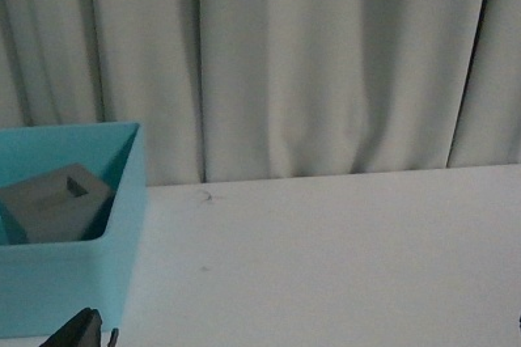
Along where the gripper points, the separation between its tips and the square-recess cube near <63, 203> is 35 centimeters.
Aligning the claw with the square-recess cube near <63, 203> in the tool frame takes 19 centimeters to the left and 18 centimeters down.
